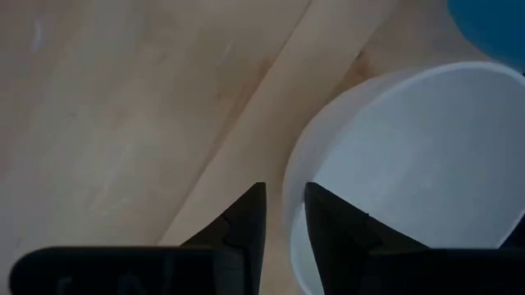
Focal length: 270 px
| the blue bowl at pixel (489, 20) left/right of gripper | Right |
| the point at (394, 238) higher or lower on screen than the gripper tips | Lower |
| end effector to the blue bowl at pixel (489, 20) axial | 7.2 centimeters |
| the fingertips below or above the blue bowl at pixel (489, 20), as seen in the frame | Below |
